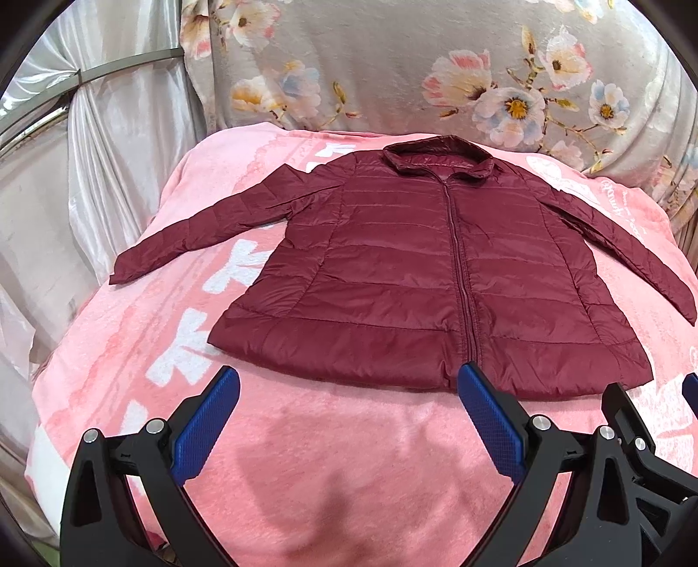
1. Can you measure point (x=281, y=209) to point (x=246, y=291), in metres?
Approx. 0.185 metres.
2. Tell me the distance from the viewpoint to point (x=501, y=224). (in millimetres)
Approx. 368 millimetres.
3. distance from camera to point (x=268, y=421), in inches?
Approx. 8.6 inches.
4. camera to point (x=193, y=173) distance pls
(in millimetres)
Approx. 556 millimetres.
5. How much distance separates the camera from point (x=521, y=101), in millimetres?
Approx. 454 millimetres.
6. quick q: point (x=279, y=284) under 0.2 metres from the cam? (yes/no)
No.
